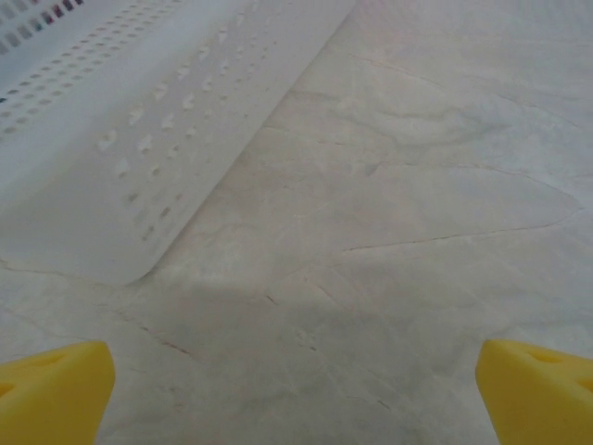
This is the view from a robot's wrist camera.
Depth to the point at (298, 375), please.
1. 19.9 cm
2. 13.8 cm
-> 2
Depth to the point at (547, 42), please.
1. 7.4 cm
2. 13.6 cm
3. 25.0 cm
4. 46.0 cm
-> 3
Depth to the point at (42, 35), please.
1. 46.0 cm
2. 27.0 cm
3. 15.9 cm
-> 2
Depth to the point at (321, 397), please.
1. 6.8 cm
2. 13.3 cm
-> 2
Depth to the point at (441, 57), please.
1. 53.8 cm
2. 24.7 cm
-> 2
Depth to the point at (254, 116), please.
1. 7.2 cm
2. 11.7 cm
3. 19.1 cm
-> 3
